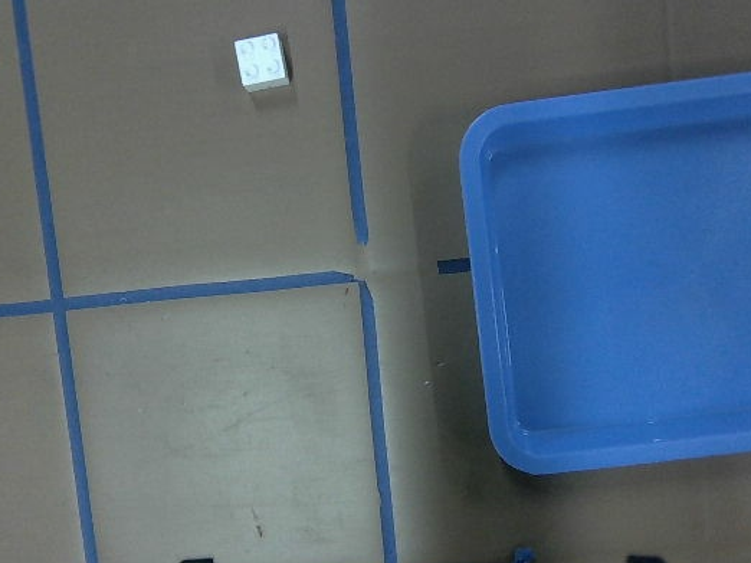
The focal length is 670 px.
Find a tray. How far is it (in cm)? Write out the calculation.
Pixel: (648, 222)
Edge pixels: (641, 88), (681, 456)
Size in pixels = √((681 - 641)² + (456 - 88)²) = 370 px
Actual size ≈ 26.4 cm
Depth = focal length × actual size / size in pixels = 670 × 26.4 / 370 = 47.8 cm
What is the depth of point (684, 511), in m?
0.519
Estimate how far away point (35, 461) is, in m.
0.538
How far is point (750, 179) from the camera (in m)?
0.493
